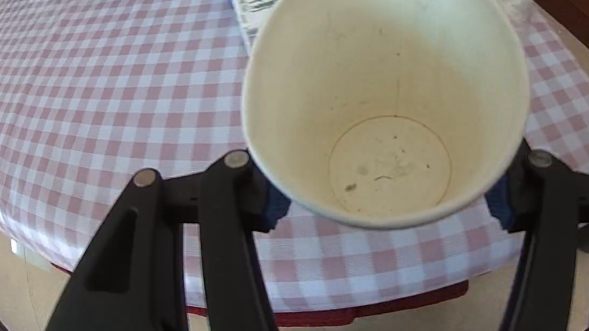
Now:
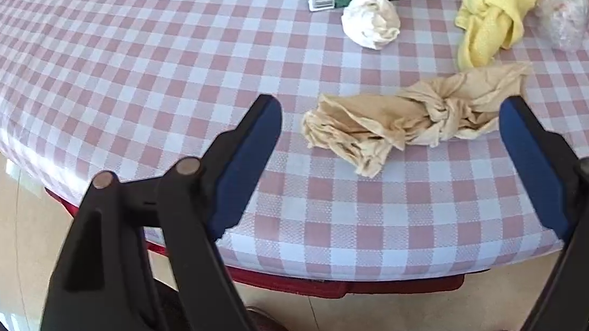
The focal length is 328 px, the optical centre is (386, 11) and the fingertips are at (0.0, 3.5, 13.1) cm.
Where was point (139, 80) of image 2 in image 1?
[106, 146]
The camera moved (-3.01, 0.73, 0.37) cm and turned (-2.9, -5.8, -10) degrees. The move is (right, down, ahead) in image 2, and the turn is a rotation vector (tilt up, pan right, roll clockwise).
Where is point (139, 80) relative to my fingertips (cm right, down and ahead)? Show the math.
Same point in image 1: (106, 146)
Lens distortion: too large to triangulate
Estimated depth ≈ 19.7 cm
Right of the camera ≈ -19.0 cm
Down from the camera ≈ 5.3 cm
From the fingertips = (right, down, depth) − fingertips = (-19.0, 5.3, 19.7) − (0.0, 3.5, 13.1) = (-19.0, 1.8, 6.6) cm
If I closed now, would that point be between the fingertips? no
